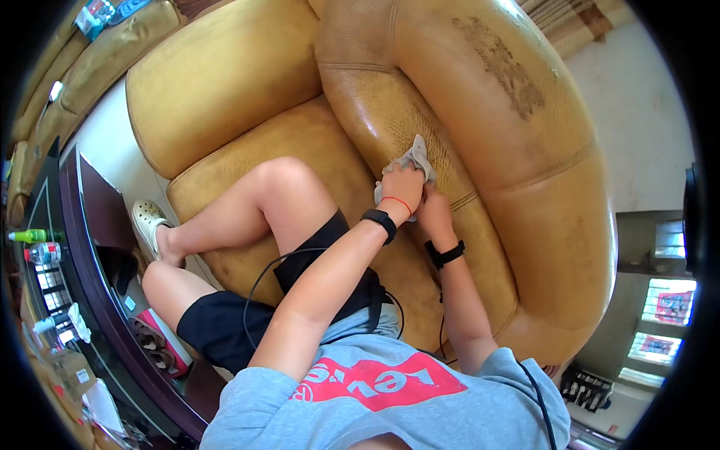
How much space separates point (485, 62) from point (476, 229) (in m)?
0.396

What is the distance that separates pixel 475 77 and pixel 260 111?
20.52 inches

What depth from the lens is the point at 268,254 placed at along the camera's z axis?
55.0cm

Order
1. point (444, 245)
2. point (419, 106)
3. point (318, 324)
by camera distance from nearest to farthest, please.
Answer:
point (318, 324) < point (444, 245) < point (419, 106)

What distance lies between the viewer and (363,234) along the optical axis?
14.43 inches

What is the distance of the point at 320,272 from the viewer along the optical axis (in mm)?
332

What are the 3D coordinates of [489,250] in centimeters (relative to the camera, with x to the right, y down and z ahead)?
(36.5, 7.5, 52.8)

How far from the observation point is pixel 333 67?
493 mm

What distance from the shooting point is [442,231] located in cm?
42.1

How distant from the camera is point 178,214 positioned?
20.35 inches

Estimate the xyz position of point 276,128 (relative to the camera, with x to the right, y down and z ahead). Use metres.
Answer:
(-0.211, -0.262, 0.581)

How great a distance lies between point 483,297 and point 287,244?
56.4 centimetres

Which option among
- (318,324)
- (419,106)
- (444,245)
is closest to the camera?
(318,324)

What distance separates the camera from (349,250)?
1.159 feet

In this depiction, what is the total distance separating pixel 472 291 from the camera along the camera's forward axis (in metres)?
0.391

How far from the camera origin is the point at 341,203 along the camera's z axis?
24.91 inches

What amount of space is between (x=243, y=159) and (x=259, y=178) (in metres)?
0.188

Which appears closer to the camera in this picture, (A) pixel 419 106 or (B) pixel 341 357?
(B) pixel 341 357

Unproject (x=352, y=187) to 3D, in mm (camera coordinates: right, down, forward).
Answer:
(3, -95, 630)

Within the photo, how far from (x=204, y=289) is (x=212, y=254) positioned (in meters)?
0.154

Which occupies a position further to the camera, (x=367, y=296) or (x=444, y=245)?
(x=367, y=296)

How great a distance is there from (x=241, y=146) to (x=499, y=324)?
91.6 centimetres
